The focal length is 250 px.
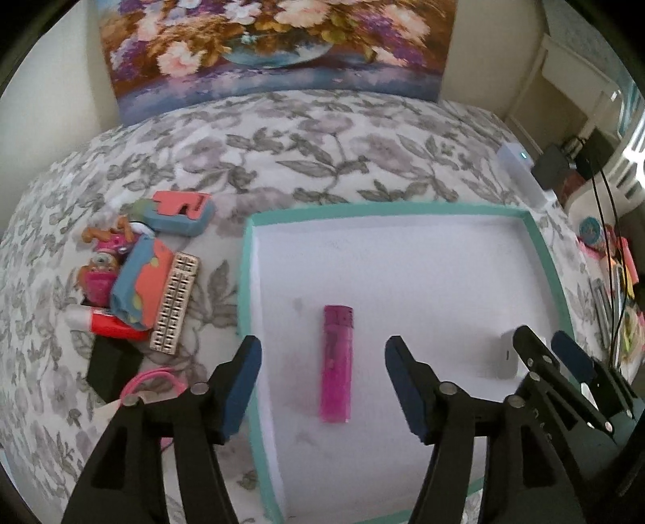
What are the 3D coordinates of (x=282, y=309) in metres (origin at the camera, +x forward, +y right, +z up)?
(0.176, -0.028, -0.023)

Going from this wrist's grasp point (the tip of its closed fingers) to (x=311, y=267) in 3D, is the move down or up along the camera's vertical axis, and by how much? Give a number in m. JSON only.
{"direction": "up", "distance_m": 0.042}

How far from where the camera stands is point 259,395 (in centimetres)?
14.6

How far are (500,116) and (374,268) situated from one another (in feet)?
1.94

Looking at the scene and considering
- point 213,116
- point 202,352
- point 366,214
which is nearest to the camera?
point 202,352

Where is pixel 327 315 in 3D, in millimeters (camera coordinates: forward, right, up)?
(167, 4, -26)

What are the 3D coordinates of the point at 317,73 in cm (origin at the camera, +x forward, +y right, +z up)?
(29.2, -0.7, 32.1)

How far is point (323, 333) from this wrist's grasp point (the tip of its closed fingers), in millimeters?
33

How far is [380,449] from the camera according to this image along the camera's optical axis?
0.14 metres

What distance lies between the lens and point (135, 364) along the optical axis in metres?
0.15

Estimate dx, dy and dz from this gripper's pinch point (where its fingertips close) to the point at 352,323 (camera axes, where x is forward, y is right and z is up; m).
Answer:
(0.038, 0.022, 0.003)

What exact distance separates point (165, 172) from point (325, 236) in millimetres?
213

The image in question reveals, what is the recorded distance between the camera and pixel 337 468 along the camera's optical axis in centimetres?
13.2

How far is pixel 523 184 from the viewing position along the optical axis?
0.25 meters

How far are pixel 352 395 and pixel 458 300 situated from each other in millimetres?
115

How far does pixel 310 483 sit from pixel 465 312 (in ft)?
0.58

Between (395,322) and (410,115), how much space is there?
31.5 cm

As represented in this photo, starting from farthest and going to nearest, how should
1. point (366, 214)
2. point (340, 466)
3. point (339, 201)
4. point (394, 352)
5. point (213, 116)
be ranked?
point (213, 116) → point (339, 201) → point (366, 214) → point (340, 466) → point (394, 352)

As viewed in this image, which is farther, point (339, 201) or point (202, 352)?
point (339, 201)

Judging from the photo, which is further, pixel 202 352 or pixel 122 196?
pixel 122 196

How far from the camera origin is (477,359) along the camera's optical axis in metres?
0.16

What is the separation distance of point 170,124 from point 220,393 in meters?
0.41

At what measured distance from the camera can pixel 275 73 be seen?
28.6 cm

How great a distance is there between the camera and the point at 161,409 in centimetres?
6.4

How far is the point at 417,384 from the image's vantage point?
76 millimetres

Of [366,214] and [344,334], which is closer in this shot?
[344,334]

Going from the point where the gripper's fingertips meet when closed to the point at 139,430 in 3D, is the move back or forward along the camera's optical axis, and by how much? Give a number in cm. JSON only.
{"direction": "back", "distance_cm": 8.1}
